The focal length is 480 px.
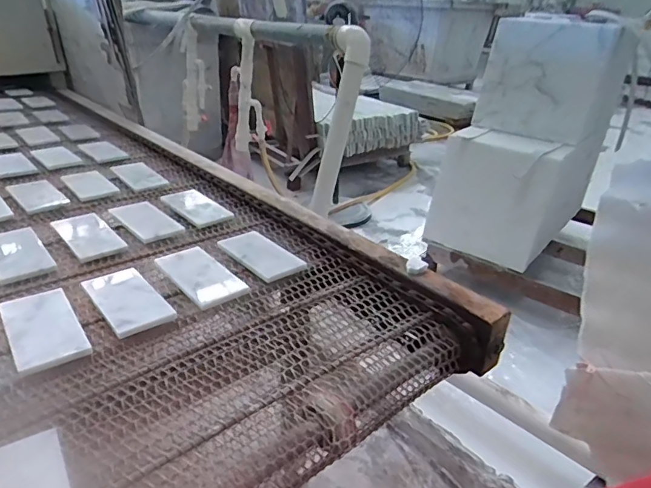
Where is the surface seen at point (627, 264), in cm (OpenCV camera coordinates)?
(70.5, 4.7, 113.2)

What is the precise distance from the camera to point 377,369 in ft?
1.913

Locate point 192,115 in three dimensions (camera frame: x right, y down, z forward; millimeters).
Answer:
(-696, -671, 2532)

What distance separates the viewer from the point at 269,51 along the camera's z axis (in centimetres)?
256.8

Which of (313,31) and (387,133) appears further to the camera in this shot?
(387,133)

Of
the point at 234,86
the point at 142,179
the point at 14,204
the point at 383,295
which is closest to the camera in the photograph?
the point at 383,295

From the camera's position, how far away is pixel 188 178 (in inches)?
41.95

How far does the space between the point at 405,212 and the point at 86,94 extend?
169.0cm

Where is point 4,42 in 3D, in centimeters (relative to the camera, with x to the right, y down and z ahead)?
(-108.6, -68.4, 163.7)

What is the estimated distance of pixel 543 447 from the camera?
1267mm

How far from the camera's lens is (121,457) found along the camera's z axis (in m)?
0.448

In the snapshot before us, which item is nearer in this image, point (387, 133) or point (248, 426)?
point (248, 426)

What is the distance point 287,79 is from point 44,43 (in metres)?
1.163

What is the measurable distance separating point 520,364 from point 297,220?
1123mm

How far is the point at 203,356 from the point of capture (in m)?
0.580

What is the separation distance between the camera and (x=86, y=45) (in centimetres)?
157.9

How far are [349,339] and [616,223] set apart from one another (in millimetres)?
831

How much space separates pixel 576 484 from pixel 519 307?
0.836 meters

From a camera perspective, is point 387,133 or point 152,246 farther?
point 387,133

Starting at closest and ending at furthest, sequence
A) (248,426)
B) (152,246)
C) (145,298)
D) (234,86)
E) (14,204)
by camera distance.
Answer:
1. (248,426)
2. (145,298)
3. (152,246)
4. (14,204)
5. (234,86)

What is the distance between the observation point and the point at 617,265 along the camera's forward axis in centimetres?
109.6

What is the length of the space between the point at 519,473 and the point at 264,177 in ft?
5.517

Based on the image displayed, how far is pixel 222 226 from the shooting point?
0.874 metres
